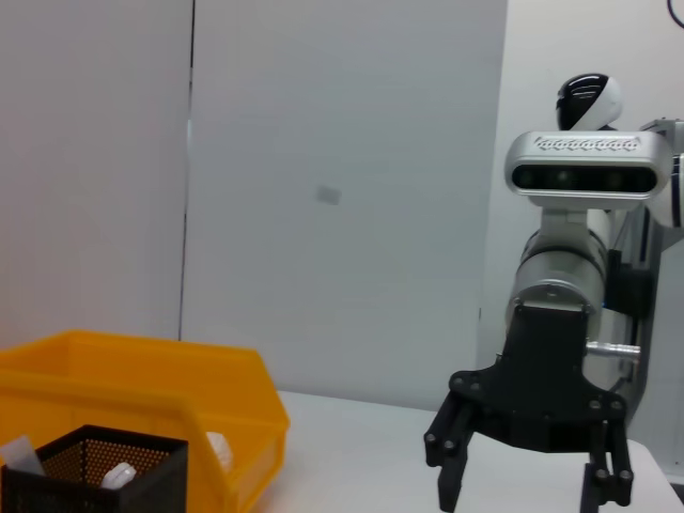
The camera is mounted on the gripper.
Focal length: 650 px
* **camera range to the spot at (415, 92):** 32.1 inches
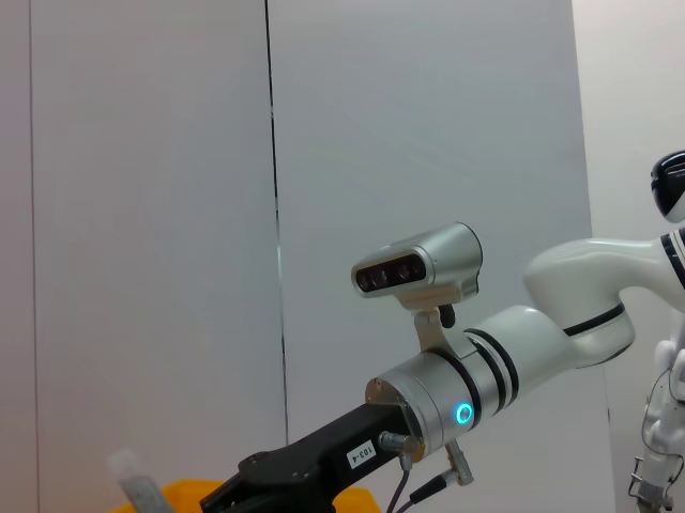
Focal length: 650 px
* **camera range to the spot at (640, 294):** 90.2 inches
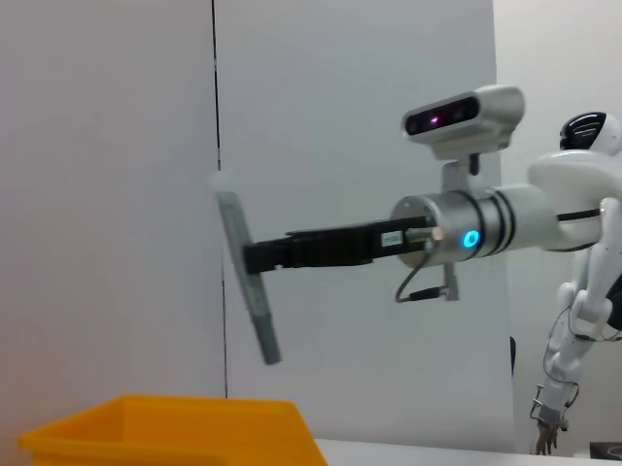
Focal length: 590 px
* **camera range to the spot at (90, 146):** 25.0 inches
